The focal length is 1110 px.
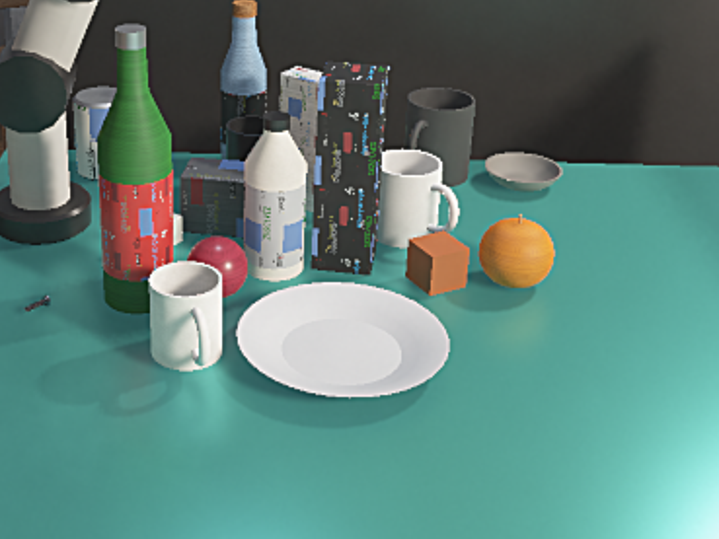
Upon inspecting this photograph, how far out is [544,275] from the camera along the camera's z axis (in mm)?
1239

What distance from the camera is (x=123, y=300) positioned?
1154 mm

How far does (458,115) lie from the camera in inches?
56.66

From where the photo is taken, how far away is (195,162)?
1.332 meters

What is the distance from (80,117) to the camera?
1.401m

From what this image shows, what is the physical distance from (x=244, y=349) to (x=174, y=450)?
143mm

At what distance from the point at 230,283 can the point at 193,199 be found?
0.588 ft

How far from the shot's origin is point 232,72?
1419 millimetres

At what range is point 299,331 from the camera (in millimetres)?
1145

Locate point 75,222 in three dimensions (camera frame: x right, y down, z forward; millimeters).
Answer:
(-335, -54, 1289)

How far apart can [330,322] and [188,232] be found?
0.258m

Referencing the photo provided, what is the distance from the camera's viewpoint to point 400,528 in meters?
0.911

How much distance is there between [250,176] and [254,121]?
0.247 m

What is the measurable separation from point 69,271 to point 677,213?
75.9 centimetres

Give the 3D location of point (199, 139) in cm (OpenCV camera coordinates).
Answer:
(-27.2, -22.3, 188.3)

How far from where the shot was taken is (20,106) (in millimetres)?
1200

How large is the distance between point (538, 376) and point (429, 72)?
0.852 meters

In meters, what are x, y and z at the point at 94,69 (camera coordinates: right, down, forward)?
(-0.442, -0.335, 1.810)
